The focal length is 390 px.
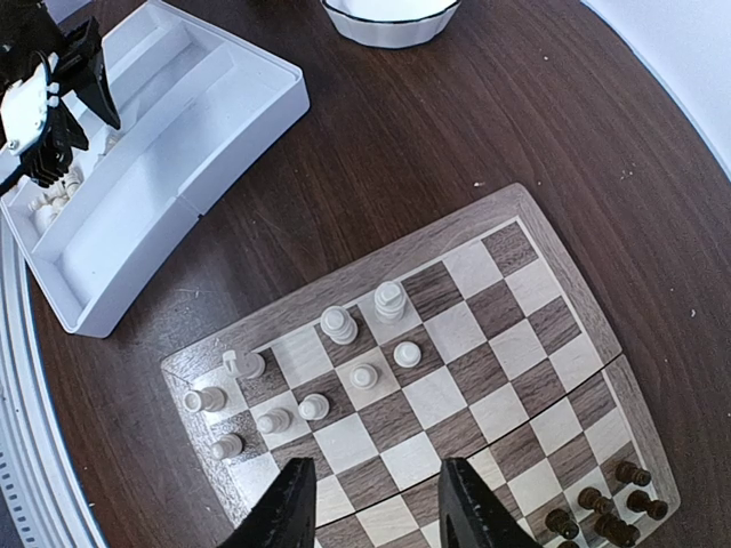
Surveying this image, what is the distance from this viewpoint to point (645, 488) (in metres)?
0.199

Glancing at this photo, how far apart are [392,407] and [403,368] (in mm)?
25

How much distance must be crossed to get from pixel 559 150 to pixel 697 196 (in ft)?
0.534

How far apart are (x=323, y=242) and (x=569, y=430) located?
8.45 inches

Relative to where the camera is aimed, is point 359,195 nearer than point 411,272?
No

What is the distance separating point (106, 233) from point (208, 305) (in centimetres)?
12.7

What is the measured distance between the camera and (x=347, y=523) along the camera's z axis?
0.204m

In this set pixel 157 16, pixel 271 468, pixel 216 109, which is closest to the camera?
pixel 271 468

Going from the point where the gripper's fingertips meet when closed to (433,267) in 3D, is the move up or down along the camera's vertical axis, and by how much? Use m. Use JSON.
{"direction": "up", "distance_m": 0.057}

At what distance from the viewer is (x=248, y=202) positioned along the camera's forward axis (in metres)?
0.290

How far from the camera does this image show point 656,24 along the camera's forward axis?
0.301 meters

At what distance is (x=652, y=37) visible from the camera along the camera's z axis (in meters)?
0.314

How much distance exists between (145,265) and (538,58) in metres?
0.404

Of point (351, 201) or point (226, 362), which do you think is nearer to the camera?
point (226, 362)

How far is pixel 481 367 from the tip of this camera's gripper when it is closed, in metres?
0.151

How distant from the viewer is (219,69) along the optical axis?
315 mm

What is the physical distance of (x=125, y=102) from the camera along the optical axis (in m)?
0.323

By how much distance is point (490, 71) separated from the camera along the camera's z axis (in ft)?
1.046

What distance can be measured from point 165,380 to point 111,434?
0.074 metres

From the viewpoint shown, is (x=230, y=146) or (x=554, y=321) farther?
(x=230, y=146)

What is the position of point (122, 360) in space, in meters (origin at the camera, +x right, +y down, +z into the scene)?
(-0.197, 0.071, 0.259)

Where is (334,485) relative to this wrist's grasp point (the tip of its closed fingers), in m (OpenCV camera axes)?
(-0.024, 0.077, 0.120)

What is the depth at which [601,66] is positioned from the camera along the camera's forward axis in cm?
32.3

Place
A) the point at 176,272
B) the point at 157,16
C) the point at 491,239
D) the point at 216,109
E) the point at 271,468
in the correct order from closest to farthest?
the point at 271,468
the point at 491,239
the point at 176,272
the point at 216,109
the point at 157,16

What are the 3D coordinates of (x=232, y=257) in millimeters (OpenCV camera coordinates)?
(-104, -10, 278)

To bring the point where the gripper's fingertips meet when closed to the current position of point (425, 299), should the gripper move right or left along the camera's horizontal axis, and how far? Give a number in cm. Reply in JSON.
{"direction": "right", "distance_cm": 3.2}

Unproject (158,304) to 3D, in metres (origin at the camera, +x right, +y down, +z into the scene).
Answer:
(-0.166, 0.026, 0.270)
